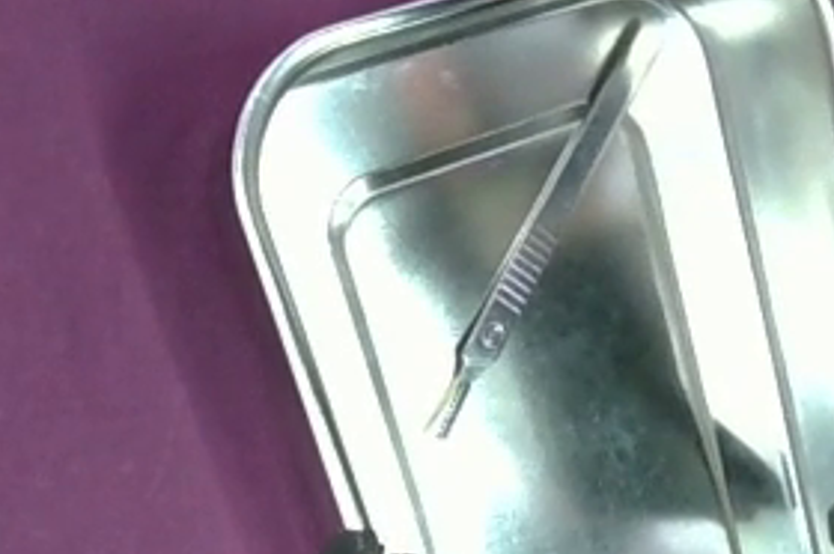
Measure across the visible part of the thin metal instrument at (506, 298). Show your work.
True span ≈ 11.5 cm
Edges: (436, 436), (636, 47)
Apparent span = sqrt((636 - 436)^2 + (436 - 47)^2) = 437 px
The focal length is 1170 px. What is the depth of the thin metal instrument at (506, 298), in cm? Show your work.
Depth = focal length * true span / apparent span = 1170 * 11.5 / 437 = 30.8 cm
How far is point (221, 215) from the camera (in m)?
0.265
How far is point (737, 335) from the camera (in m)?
0.330
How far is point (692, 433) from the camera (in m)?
0.327
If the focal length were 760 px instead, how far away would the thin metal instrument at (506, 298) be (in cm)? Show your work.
Depth = focal length * true span / apparent span = 760 * 11.5 / 437 = 20.0 cm
